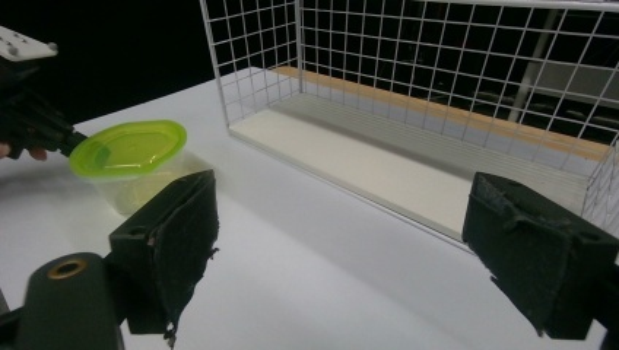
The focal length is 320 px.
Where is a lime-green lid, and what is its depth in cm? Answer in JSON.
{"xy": [126, 150], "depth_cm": 30.4}
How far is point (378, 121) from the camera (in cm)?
43.5
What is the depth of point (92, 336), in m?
0.04
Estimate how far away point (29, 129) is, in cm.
30.1
